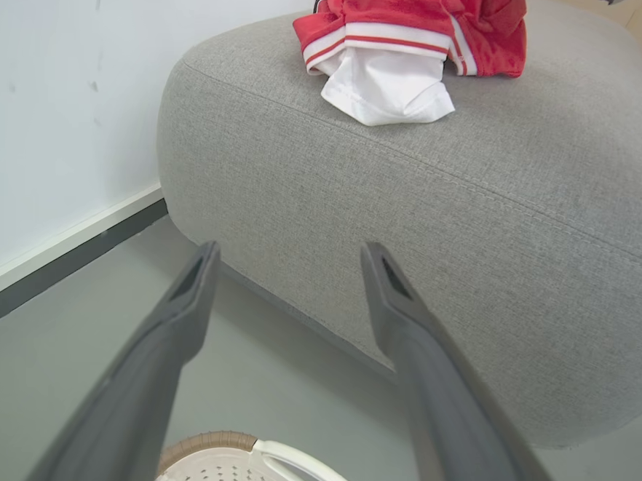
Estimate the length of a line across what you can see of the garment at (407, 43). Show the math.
Physical size ~ 20.5 cm
Edge pixels: (300, 43), (525, 43)
Size in the image = 525 - 300 = 225 px
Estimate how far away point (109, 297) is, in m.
0.51
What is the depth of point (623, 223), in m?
0.23
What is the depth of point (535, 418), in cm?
29.1
